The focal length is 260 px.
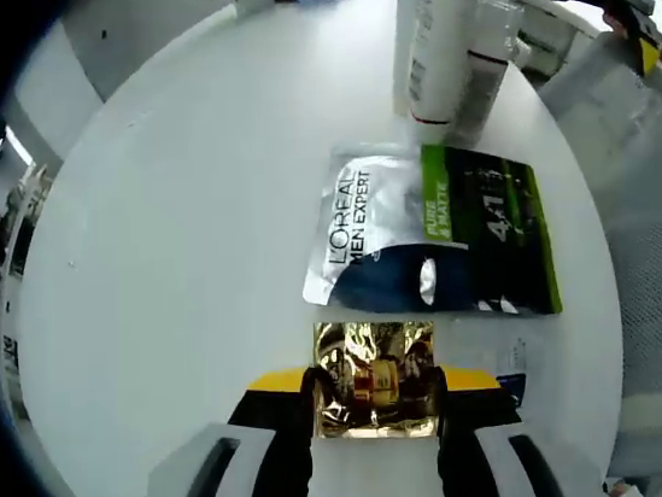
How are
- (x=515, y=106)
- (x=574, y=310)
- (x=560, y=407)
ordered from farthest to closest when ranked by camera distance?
(x=515, y=106) > (x=574, y=310) > (x=560, y=407)

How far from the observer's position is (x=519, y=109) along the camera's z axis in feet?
0.602

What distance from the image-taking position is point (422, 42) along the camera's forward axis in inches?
3.72

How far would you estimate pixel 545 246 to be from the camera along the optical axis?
0.413 feet

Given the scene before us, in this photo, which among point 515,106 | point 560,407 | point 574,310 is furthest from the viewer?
point 515,106

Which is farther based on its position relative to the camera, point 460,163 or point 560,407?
point 460,163

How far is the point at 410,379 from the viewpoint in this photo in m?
0.111

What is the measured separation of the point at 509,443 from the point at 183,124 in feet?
1.190

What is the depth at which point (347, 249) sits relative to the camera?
0.145 meters

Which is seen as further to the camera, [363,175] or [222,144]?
[222,144]

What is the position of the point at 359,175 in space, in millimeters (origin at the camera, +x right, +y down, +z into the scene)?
(18, -49, 165)

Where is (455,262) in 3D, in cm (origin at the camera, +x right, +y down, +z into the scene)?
(6.9, 0.7, 13.1)

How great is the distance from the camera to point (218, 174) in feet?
0.628

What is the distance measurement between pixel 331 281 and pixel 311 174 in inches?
3.13

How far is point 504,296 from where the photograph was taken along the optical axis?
119mm

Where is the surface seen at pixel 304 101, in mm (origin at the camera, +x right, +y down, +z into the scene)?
(-29, -138, 214)

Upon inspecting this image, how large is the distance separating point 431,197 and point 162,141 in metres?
0.300

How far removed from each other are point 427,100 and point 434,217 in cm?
7.2

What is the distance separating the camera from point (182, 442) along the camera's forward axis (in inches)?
4.44

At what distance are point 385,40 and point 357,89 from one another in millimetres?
159

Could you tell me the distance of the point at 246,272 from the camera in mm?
152

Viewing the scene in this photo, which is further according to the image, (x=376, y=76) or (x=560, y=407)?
(x=376, y=76)

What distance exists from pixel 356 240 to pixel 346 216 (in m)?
0.018
